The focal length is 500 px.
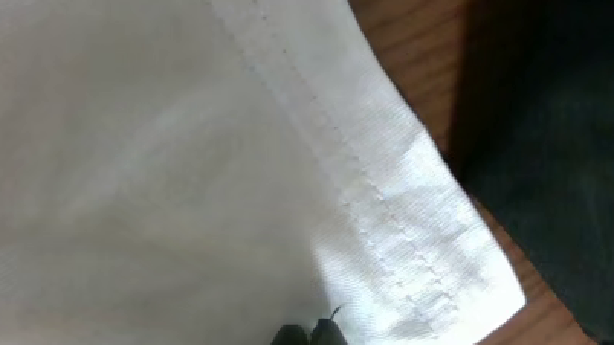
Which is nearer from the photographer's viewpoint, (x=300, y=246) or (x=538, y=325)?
(x=300, y=246)

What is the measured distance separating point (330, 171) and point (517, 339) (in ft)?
0.226

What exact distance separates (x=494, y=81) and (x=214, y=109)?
2.14 inches

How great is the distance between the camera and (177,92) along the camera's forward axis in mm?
79

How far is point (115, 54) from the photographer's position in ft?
0.247

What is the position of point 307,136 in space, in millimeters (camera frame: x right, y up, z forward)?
(0, 6, 87)

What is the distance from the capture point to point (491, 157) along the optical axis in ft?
0.303

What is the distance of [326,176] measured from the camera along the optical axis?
0.089 meters

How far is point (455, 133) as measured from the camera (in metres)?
0.097

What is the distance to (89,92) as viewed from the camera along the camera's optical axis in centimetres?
7.5

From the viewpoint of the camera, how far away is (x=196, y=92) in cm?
8.0

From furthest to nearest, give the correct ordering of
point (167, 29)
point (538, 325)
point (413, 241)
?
point (538, 325) → point (413, 241) → point (167, 29)

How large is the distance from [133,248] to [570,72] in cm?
7.7

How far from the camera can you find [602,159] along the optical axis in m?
0.082

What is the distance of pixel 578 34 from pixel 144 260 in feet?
0.266

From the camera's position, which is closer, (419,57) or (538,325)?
(419,57)

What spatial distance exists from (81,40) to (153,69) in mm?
11

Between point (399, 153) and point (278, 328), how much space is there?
0.133ft

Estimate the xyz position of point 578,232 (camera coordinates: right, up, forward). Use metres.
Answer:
(0.058, -0.013, 0.105)

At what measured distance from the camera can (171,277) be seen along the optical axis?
8.6 centimetres

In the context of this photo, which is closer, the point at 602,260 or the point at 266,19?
the point at 266,19

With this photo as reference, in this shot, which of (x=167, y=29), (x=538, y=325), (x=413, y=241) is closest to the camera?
(x=167, y=29)

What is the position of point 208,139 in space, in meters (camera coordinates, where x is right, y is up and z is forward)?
(-0.016, 0.005, 0.082)
